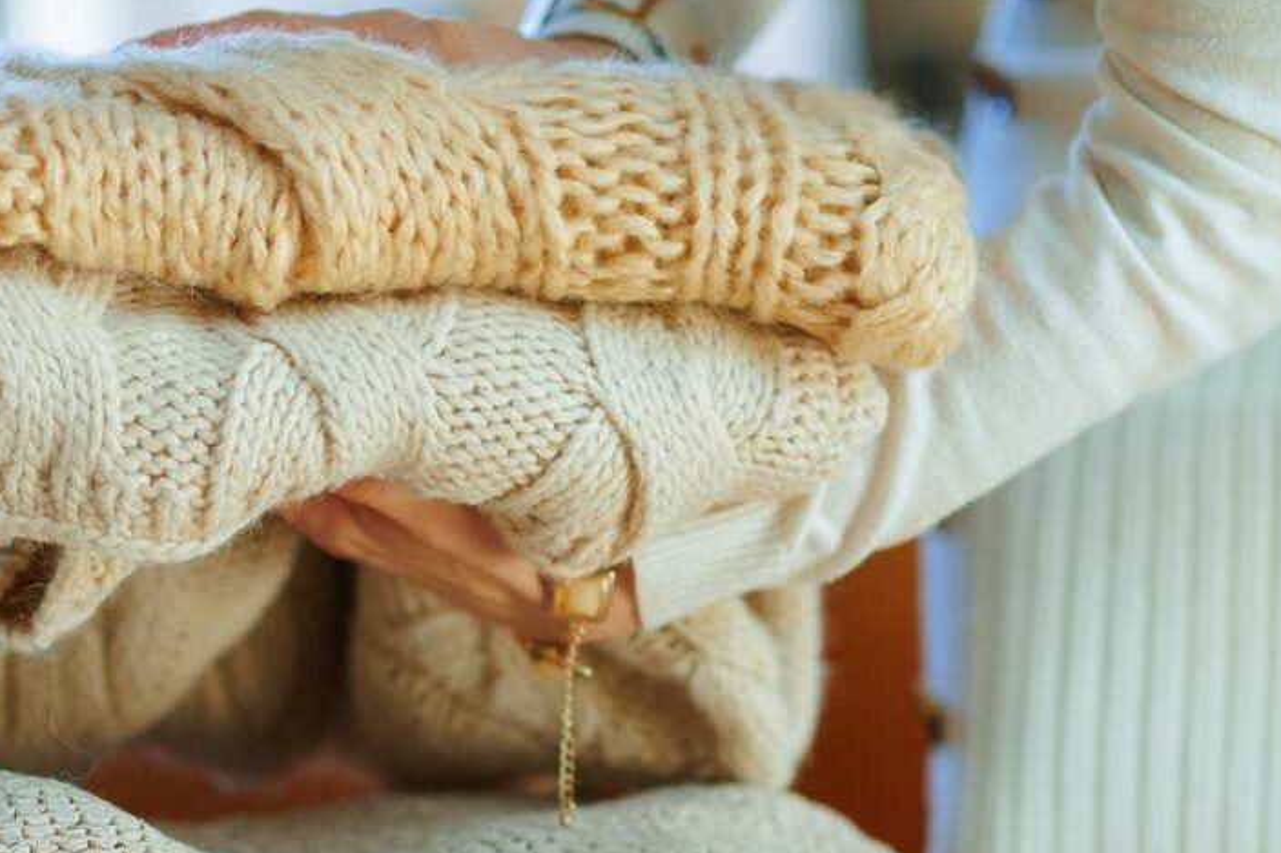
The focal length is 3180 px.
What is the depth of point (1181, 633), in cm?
101.4
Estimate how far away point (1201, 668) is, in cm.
101.1
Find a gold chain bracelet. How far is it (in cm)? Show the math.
Pixel: (569, 658)
Opposite edges: (560, 824), (578, 580)
Span in pixels = sqrt((578 - 560)^2 + (824 - 580)^2) = 245 px
Physical span ≈ 7.2 cm
Distance from the camera = focal length * physical span / span in pixels = 3180 * 7.2 / 245 = 93.5 cm
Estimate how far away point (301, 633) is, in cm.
102.9
